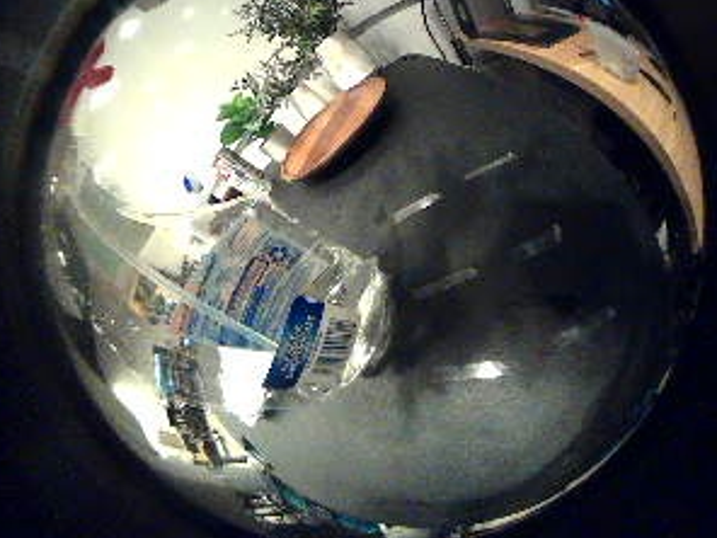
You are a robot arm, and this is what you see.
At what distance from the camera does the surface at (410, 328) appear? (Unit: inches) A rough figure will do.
5 in.
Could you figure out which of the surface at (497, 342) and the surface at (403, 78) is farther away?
The surface at (403, 78).
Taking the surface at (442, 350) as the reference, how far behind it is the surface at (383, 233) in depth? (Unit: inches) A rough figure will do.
2 in.
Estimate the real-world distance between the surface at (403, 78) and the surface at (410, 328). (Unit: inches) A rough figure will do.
17 in.
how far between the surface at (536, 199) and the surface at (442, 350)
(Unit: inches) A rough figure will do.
5 in.
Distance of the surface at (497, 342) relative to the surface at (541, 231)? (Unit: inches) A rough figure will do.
3 in.
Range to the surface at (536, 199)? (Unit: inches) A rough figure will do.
3 in.
